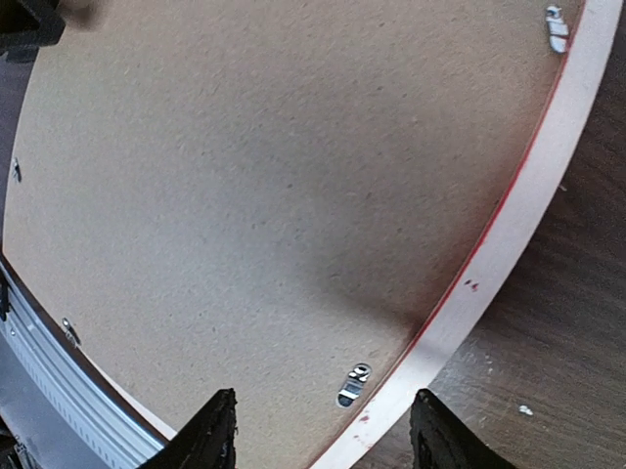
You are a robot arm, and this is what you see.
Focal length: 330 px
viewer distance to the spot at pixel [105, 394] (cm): 23
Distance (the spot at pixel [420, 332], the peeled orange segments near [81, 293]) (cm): Not in view.
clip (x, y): [353, 384]
